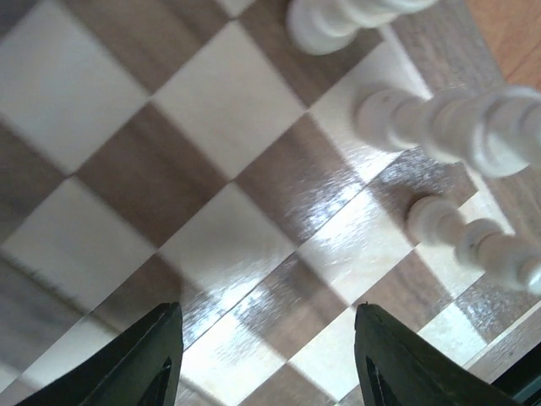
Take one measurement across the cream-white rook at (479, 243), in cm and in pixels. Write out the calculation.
True size ≈ 1.5 cm
Opposite edges: (466, 271), (490, 220)
Size in the image = sqrt((490 - 466)^2 + (271 - 220)^2) = 56 px
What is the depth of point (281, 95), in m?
0.092
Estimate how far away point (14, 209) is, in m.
0.086
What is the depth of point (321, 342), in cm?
11.8
